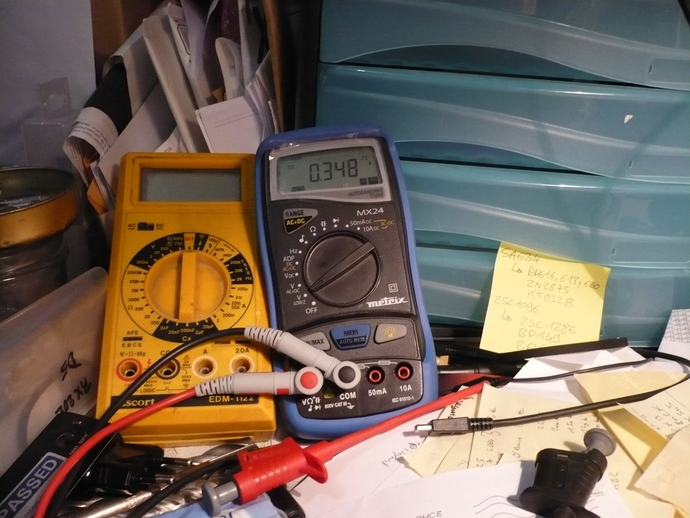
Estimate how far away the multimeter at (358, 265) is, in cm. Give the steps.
Edge pixels: (318, 127), (354, 432)
Physical size ≈ 17.4 cm
Size in the image = √((354 − 318)² + (432 − 127)²) = 307 px
Focal length ≈ 700 px
Distance from the camera = focal length × physical size / size in the image = 700 × 17.4 / 307 = 39.7 cm
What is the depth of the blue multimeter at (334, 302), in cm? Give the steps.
Edge pixels: (322, 128), (358, 430)
Physical size ≈ 17.2 cm
Size in the image = √((358 − 322)² + (430 − 128)²) = 304 px
Distance from the camera = focal length × physical size / size in the image = 700 × 17.2 / 304 = 39.6 cm
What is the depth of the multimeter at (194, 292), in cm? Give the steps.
Edge pixels: (187, 153), (185, 444)
Physical size ≈ 16.9 cm
Size in the image = √((187 − 185)² + (444 − 153)²) = 291 px
Distance from the camera = focal length × physical size / size in the image = 700 × 16.9 / 291 = 40.7 cm
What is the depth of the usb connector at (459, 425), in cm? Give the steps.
Edge pixels: (414, 429), (493, 423)
Physical size ≈ 4.2 cm
Size in the image = √((493 − 414)² + (429 − 423)²) = 79 px
Distance from the camera = focal length × physical size / size in the image = 700 × 4.2 / 79 = 37.2 cm
